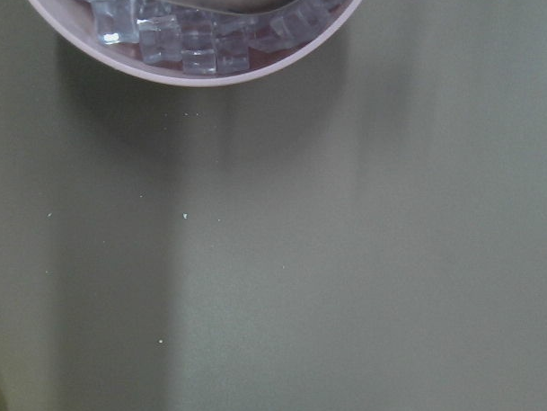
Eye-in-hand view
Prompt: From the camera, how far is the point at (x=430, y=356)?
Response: I'd estimate 33.6 cm.

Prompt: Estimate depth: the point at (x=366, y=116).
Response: 30.8 cm, roughly.

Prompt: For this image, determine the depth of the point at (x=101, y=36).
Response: 23.2 cm or so.

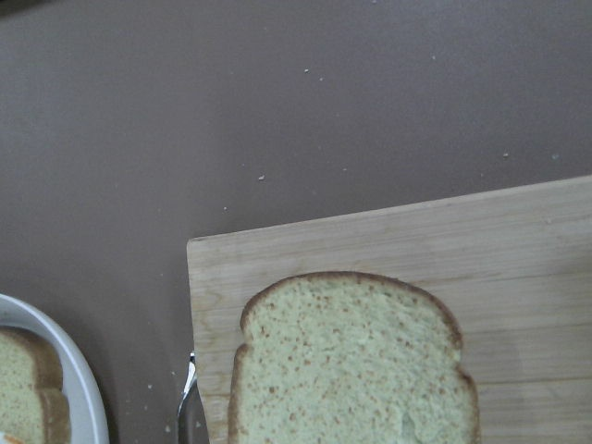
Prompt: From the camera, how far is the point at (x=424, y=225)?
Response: I'd estimate 22.0 cm.

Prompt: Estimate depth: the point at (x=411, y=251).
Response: 22.0 cm, roughly.

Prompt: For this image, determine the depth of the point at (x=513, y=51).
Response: 22.9 cm or so.

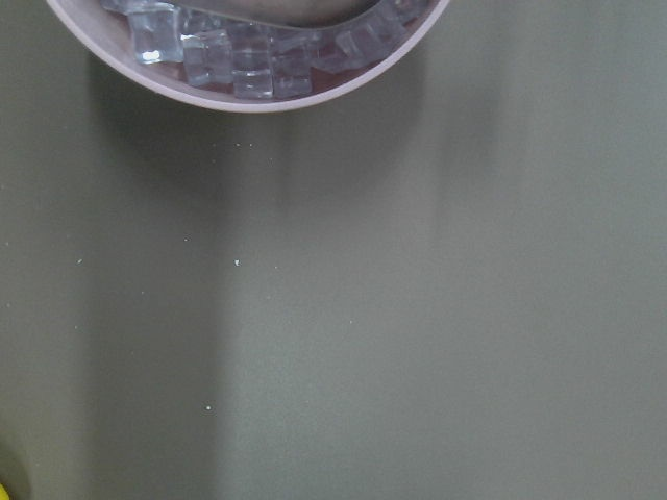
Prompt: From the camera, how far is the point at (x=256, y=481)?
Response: I'd estimate 33.0 cm.

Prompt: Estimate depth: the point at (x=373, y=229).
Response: 31.2 cm, roughly.

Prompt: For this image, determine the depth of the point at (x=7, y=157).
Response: 29.5 cm or so.

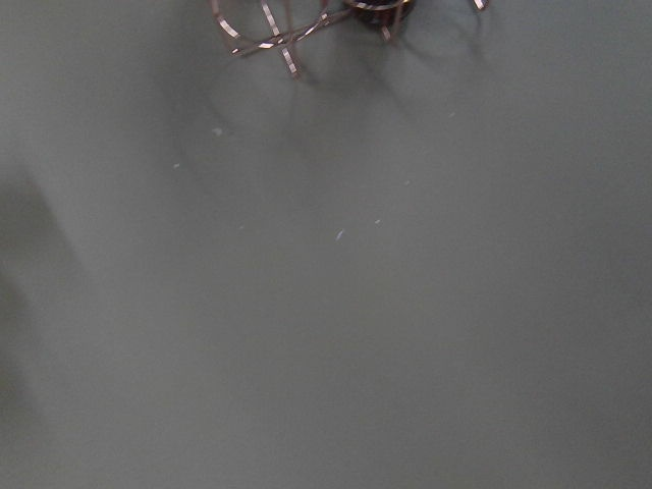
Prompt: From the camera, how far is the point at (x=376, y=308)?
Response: I'd estimate 39.1 cm.

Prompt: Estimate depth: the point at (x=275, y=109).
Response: 41.0 cm, roughly.

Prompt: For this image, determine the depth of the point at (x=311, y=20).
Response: 41.8 cm or so.

